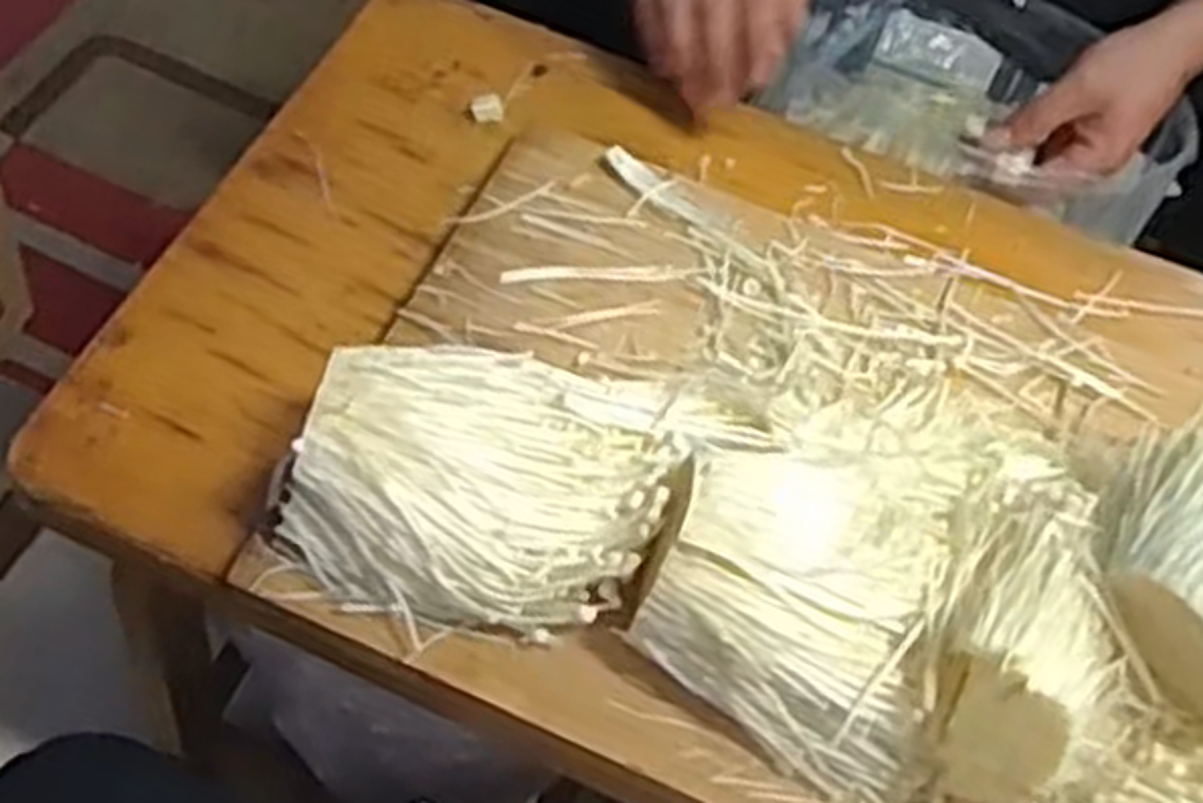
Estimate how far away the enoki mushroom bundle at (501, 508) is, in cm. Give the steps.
Endpoints: (298, 428), (730, 425)
True size ≈ 18.1 cm
Size in the image = √((730 − 298)² + (428 − 425)²) = 432 px
Focal length ≈ 1440 px
Distance from the camera = focal length × true size / size in the image = 1440 × 18.1 / 432 = 60.3 cm
